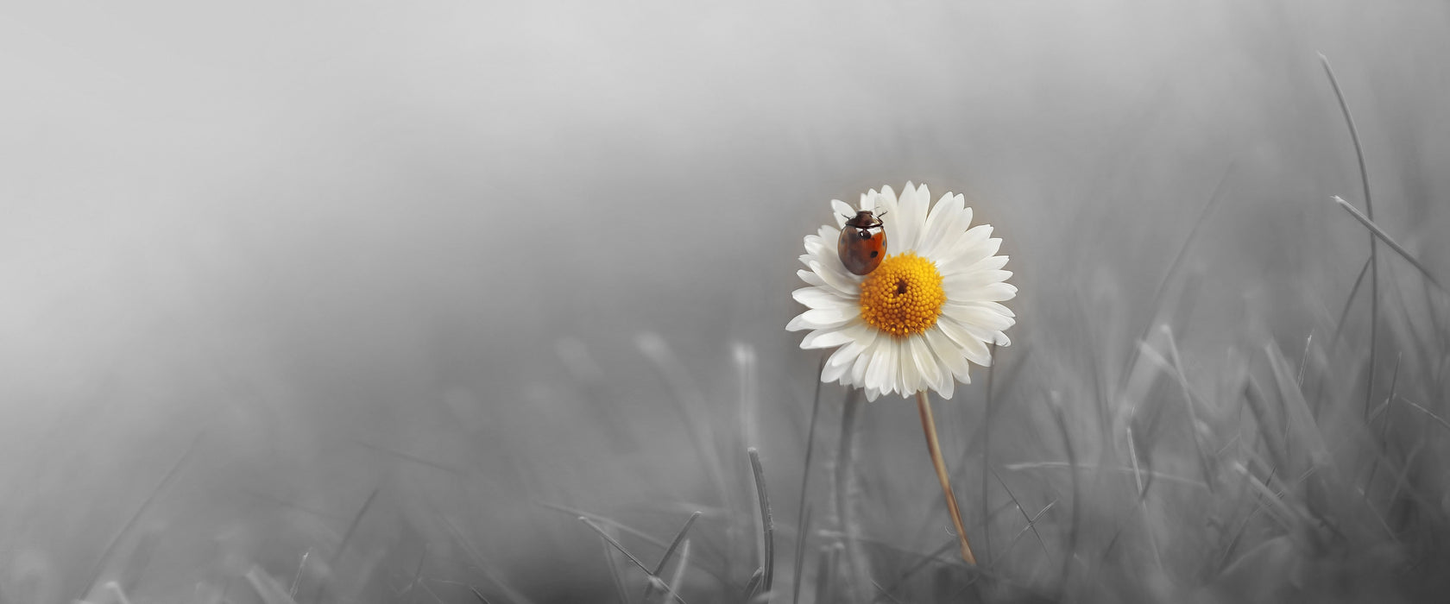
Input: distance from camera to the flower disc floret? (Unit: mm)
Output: 100 millimeters.
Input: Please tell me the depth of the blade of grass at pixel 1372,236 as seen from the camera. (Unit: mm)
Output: 105 millimeters.
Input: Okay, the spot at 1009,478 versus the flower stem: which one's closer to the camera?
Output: The flower stem.
